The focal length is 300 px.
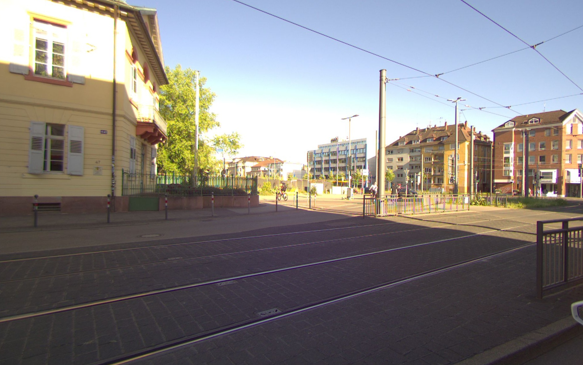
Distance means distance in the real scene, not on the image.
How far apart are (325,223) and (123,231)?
6.25 metres

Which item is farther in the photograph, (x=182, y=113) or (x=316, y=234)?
(x=182, y=113)

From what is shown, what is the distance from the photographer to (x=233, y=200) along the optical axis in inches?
688

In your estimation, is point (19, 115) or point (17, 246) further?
point (19, 115)

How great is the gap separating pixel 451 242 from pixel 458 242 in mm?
155

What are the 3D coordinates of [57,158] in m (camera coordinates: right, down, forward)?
(-9.92, -0.99, 12.90)

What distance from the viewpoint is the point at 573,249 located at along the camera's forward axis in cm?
440

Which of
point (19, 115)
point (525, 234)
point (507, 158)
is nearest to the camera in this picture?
point (525, 234)

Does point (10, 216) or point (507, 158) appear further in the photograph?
point (507, 158)

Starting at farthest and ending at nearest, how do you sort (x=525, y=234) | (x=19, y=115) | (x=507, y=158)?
(x=507, y=158) > (x=19, y=115) > (x=525, y=234)

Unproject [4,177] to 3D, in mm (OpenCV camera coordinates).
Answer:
(-11252, -183, 11921)

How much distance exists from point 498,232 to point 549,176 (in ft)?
277

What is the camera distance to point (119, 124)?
45.8 ft

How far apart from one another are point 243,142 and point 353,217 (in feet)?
170

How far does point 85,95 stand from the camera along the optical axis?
1325 centimetres

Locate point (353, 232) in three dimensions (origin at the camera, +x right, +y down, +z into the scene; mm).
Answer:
(1761, 1380, 8623)

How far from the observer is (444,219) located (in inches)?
476

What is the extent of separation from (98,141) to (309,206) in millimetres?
11549

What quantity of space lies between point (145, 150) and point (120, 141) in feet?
17.8

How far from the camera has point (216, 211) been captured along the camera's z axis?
14405 millimetres

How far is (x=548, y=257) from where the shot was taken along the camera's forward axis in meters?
6.03

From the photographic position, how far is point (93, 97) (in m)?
13.4

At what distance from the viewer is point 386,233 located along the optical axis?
8.54 metres
